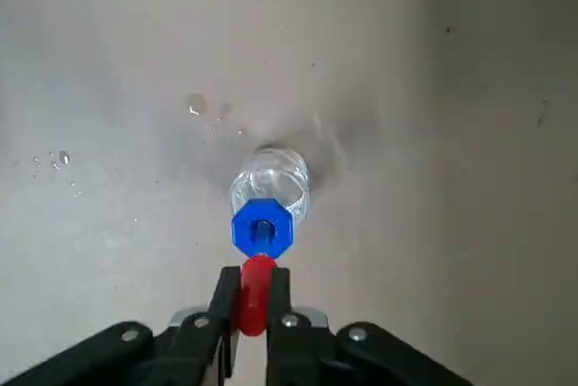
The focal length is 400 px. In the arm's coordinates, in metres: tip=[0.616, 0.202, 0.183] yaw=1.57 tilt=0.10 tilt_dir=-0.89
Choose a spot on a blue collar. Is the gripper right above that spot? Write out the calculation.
Blue collar: pixel (261, 228)
Spot straight below the gripper: (260, 274)
Offset right in the picture ≈ -0.007 m
Offset up in the picture ≈ -0.005 m, ignoring height (the point only appears above the landing spot because of the viewpoint)
Picture right, in the arm's axes = (cos(yaw), sin(yaw)) = (cos(1.57), sin(1.57)) = (0.001, 1.000)
Picture up, in the arm's axes = (-sin(yaw), cos(yaw)) = (-1.000, 0.001)
Move = offset right × picture right + offset up × picture up = -0.007 × (0.001, 1.000) + (-0.005) × (-1.000, 0.001) = (0.005, -0.007) m
New position = tip + move = (0.616, 0.202) + (0.005, -0.007) = (0.621, 0.195) m
Length of the move = √(0.005² + (-0.007)²) = 0.009 m
Lined up (within 0.02 m)? 0.009 < 0.02, so yes
